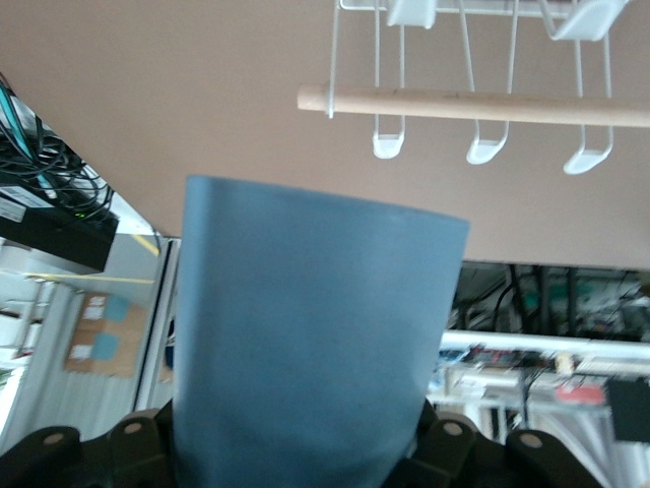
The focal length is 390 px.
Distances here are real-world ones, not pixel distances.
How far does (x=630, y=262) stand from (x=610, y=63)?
0.638 metres

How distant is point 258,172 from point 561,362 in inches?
86.16

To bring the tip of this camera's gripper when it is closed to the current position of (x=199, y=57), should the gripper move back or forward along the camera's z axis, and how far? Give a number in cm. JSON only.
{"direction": "forward", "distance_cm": 24.9}

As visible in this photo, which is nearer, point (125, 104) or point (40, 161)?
point (125, 104)

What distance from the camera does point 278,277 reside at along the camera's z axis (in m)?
0.079

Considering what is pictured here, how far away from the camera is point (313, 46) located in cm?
39.0

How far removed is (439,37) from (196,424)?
391 millimetres

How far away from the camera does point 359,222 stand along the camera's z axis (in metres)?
0.075

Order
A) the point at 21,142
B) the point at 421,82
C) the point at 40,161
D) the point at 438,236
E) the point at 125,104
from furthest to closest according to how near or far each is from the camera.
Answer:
1. the point at 40,161
2. the point at 21,142
3. the point at 125,104
4. the point at 421,82
5. the point at 438,236

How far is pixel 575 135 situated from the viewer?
484 millimetres

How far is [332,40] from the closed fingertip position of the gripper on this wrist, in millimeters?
343

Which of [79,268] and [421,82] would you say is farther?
[79,268]

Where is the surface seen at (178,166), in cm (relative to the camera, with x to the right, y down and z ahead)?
(-23.6, -12.9, 61.8)

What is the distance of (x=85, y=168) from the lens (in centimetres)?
65.1

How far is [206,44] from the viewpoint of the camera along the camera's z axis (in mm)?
396

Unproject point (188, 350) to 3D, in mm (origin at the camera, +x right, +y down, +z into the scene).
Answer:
(-32, 23, 89)

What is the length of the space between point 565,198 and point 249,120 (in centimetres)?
50.0

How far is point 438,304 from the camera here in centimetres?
9.0

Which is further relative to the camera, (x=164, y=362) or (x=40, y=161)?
(x=164, y=362)

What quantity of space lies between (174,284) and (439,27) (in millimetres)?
733

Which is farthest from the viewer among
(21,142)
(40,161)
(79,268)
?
(79,268)

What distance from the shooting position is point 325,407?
8.7 cm

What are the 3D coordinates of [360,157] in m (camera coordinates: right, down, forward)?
(0.045, -0.130, 0.561)

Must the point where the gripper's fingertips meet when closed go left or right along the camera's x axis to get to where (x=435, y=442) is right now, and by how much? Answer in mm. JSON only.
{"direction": "right", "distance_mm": 39}

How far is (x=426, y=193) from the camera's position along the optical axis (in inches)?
25.26

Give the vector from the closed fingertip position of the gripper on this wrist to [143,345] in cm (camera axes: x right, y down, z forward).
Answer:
(-37.2, 13.8, 64.8)

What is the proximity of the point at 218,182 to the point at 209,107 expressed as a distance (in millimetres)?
457
